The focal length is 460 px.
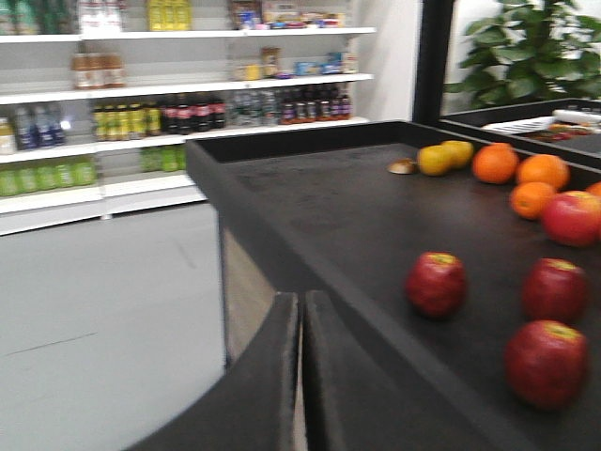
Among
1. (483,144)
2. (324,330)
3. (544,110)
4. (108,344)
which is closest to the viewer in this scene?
(324,330)

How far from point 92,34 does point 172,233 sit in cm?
112.5

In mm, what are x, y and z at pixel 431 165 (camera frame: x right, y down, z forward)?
(331, -112, 1152)

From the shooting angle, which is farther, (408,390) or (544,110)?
(544,110)

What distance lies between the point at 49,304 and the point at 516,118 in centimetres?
193.2

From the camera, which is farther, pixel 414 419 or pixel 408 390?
pixel 408 390

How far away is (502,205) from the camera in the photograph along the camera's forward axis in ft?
3.210

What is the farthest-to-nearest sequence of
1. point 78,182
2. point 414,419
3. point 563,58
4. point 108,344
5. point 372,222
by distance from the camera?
point 78,182 → point 563,58 → point 108,344 → point 372,222 → point 414,419

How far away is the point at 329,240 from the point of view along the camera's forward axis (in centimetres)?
81.8

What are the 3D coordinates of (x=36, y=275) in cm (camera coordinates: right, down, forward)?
(-116.2, 28.7, 208.8)

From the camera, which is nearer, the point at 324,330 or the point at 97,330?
the point at 324,330

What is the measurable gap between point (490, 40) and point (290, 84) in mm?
1173

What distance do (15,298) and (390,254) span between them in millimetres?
1759

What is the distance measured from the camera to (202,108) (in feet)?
9.404

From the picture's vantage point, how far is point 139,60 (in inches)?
111.57

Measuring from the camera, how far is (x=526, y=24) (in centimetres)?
263.1

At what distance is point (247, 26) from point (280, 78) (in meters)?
0.364

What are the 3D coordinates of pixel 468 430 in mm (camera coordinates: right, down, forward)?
(126, 163, 348)

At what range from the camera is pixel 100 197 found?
8.661ft

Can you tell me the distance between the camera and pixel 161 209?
2.837m

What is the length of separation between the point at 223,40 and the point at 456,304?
2793 millimetres

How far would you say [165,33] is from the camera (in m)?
2.600

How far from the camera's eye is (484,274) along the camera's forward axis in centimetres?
69.9
